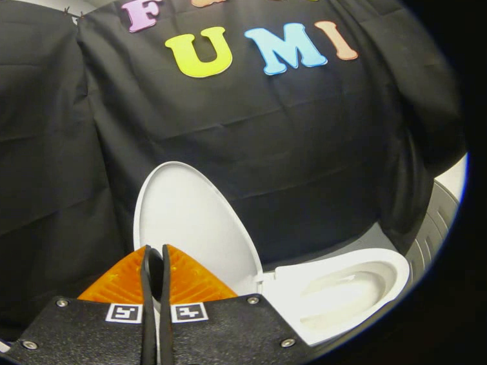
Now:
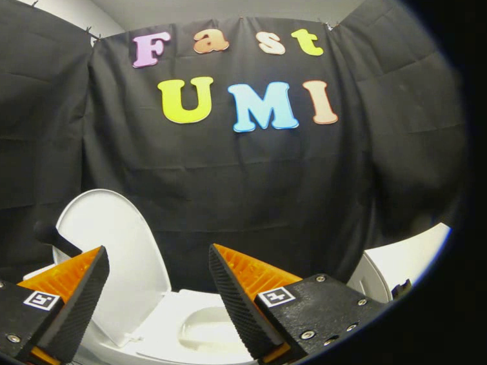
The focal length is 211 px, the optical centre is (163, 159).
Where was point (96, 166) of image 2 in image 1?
[118, 147]
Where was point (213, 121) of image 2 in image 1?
[238, 69]
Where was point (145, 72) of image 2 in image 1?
[146, 34]
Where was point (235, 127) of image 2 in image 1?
[266, 70]
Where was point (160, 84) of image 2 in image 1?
[168, 42]
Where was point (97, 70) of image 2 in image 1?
[90, 44]
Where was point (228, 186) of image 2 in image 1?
[276, 138]
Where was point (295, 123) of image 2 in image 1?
[323, 59]
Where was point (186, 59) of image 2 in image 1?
[187, 14]
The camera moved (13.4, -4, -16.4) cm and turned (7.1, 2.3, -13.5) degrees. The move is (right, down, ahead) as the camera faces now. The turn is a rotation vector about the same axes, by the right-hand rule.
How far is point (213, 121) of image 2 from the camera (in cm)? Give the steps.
Match in image 1: (238, 69)
Lens distortion: too large to triangulate
Depth by eye ≈ 102.3 cm
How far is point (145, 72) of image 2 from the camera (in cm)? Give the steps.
Match in image 1: (146, 34)
Lens distortion: too large to triangulate
Depth by eye ≈ 112.7 cm
